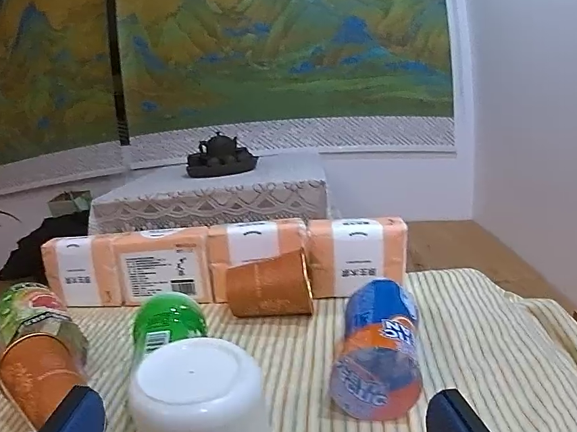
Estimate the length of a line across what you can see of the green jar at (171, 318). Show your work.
Physical size ~ 6.2 cm
Opposite edges: (132, 333), (199, 308)
Size in the image = sqrt((199 - 132)**2 + (333 - 308)**2) = 72 px
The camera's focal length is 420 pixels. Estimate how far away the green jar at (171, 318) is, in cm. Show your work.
Distance from the camera = focal length * physical size / size in the image = 420 * 6.2 / 72 = 36.2 cm
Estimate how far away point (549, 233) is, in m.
1.087
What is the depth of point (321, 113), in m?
1.674
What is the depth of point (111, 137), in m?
1.771
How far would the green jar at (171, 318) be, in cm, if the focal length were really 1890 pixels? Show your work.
Distance from the camera = focal length * physical size / size in the image = 1890 * 6.2 / 72 = 162.8 cm
